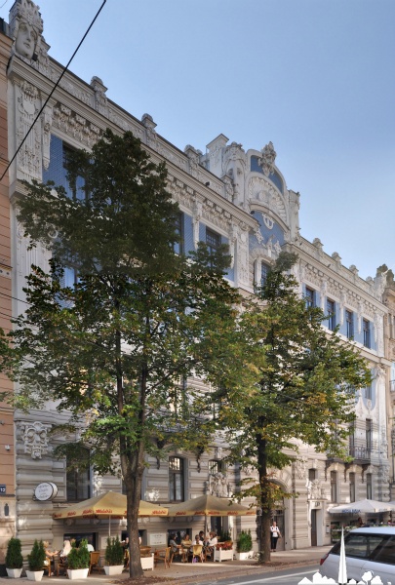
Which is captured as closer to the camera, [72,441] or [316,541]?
[72,441]

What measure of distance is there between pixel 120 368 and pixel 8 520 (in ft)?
20.1

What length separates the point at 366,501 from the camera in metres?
41.8

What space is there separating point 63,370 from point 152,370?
108 inches

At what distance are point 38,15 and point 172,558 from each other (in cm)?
2044

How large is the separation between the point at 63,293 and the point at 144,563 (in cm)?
1011

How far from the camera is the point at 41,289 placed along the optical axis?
21000mm

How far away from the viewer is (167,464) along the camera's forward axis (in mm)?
31297

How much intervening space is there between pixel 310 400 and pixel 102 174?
37.6ft

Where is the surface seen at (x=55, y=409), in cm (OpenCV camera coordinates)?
(-487, 402, 2566)

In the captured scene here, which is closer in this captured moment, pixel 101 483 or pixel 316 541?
pixel 101 483

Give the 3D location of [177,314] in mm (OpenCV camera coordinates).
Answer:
(-573, 644, 22047)

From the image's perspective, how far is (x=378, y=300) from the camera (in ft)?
185

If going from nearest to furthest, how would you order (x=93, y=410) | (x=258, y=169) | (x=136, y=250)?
(x=136, y=250) → (x=93, y=410) → (x=258, y=169)

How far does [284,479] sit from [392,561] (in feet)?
93.3

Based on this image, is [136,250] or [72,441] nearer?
[136,250]

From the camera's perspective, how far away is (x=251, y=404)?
24422 mm

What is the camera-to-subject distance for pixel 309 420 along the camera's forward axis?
1094 inches

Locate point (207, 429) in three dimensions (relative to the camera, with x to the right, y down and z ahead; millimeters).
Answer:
(296, 4156, 22766)

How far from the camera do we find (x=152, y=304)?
22.1 m

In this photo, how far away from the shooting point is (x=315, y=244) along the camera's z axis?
47438 mm

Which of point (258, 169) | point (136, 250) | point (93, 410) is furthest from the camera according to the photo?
point (258, 169)

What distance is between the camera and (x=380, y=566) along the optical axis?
11766 mm
